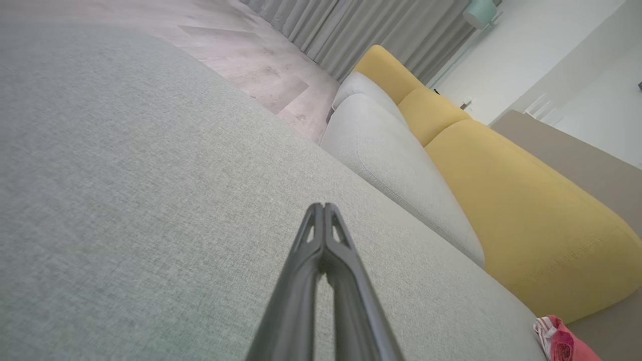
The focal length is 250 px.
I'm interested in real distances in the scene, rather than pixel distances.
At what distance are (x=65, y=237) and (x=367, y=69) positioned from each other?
9.290 ft

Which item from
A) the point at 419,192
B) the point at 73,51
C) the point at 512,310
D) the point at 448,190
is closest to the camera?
the point at 73,51

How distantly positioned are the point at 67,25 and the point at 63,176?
0.221 metres

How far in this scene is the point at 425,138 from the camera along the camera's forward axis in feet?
5.529

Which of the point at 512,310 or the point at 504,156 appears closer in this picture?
the point at 512,310

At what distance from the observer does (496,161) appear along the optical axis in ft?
3.363

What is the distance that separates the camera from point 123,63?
23.7 cm

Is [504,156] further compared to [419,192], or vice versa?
[504,156]

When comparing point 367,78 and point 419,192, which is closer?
point 419,192

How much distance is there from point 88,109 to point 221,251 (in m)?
0.144

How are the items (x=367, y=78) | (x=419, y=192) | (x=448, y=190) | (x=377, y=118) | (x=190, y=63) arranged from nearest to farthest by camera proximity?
(x=190, y=63)
(x=419, y=192)
(x=448, y=190)
(x=377, y=118)
(x=367, y=78)

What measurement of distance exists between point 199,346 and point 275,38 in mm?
3205

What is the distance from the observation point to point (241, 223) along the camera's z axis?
7.19 inches

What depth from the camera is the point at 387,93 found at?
2.594 metres

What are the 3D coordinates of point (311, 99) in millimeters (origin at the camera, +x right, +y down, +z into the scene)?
(-71, -726, 1938)

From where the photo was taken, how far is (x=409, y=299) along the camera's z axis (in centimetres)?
24.5

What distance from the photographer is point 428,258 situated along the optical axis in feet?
1.102

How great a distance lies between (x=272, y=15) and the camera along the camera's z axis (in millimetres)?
3098

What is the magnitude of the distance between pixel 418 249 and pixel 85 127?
36.5 centimetres

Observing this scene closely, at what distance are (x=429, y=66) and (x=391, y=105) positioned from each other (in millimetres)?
1748

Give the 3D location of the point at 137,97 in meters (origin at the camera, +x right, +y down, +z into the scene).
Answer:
(-0.162, -0.083, 0.211)

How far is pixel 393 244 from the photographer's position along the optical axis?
0.301 meters

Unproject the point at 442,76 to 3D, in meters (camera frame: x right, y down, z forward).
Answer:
(1.500, -1.414, 2.979)
